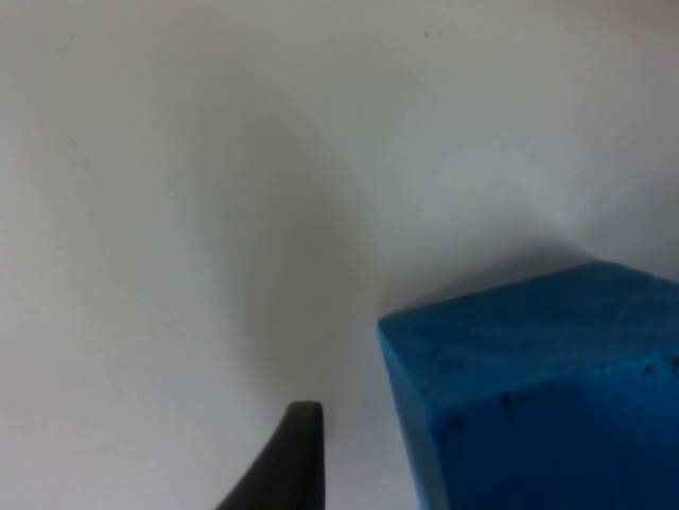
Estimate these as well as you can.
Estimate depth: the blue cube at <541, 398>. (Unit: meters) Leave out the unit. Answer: 0.085
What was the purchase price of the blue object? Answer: The photo cannot show its price.
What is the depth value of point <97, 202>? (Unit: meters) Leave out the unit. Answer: 0.123
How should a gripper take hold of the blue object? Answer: Gently, by two opposite sides.
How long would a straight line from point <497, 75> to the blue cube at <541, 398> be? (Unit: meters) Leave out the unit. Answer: 0.068
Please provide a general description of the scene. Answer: A blue, box-shaped object rests on a plain, pale surface and is cut off by the edge of the frame. A dark, pointed shape, probably part of the gripper, enters from the bottom edge. Soft shadows fall across the surface, and the image is somewhat blurry.
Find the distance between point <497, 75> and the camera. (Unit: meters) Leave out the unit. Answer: 0.127
